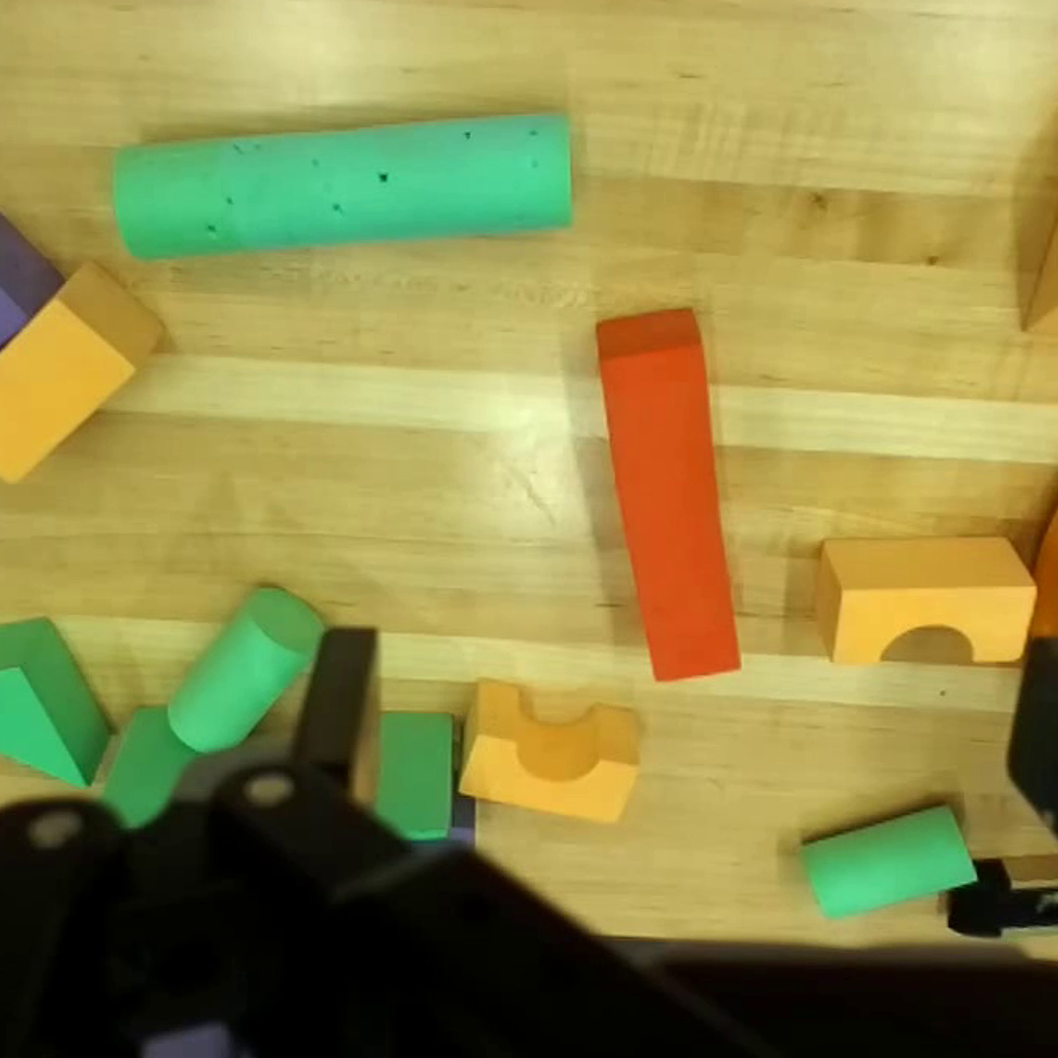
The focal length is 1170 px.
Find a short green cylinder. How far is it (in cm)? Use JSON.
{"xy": [891, 863], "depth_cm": 57.3}
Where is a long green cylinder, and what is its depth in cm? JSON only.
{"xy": [342, 183], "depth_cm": 38.3}
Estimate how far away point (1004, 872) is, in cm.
60.4
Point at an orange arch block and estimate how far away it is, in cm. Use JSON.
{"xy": [558, 758], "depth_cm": 52.3}
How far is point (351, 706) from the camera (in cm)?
13.4
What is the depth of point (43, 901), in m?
0.096
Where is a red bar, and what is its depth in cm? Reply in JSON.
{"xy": [672, 502], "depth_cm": 43.9}
